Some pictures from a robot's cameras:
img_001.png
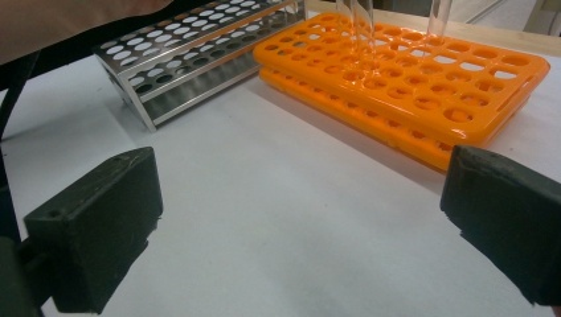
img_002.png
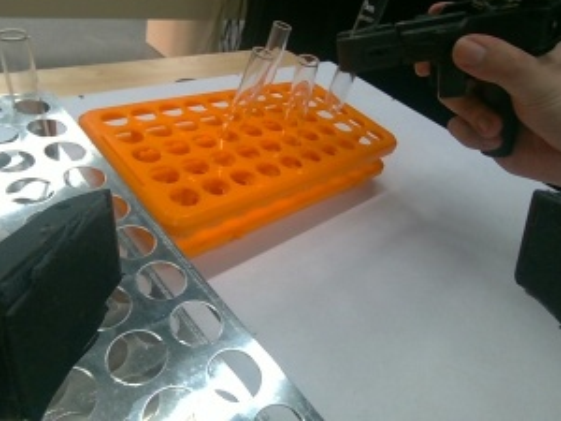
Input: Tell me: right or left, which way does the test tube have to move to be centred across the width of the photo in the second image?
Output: right
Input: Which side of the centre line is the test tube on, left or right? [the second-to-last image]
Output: right
